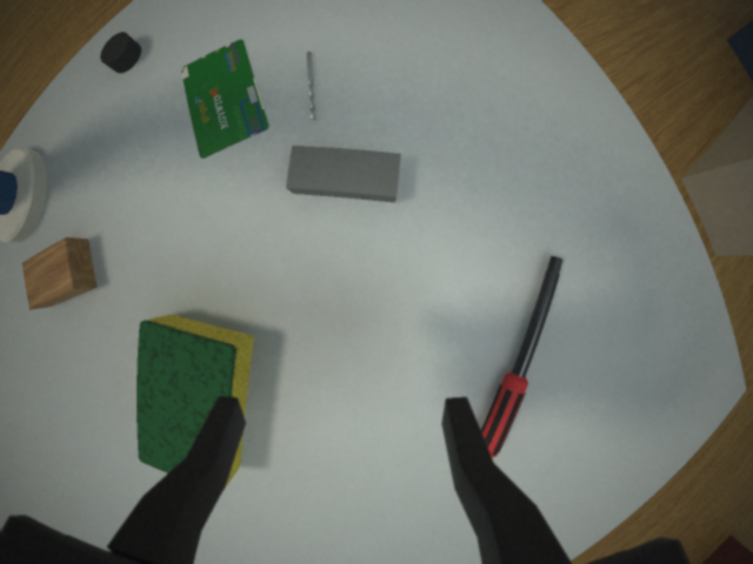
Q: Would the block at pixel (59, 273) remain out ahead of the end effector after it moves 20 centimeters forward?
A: nope
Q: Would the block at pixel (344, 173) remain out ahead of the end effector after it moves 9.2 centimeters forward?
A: yep
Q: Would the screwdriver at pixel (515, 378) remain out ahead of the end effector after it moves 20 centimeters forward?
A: nope
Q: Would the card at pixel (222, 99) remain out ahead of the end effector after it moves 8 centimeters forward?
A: yep
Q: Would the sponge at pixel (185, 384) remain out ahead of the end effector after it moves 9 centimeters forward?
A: nope
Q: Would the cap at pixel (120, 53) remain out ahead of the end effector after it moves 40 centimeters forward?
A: nope
